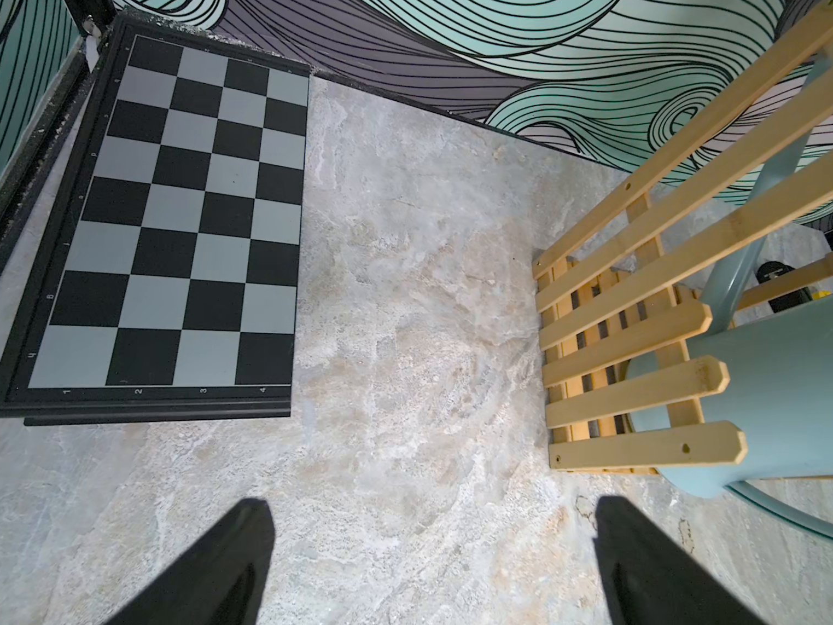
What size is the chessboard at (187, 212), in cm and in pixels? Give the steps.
True size ≈ 31.5 cm
Edges: (134, 420), (230, 45)
Apparent size = sqrt((230 - 134)^2 + (420 - 45)^2) = 387 px
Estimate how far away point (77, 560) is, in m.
0.221
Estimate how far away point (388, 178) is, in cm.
39.9
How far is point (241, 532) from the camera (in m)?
0.081
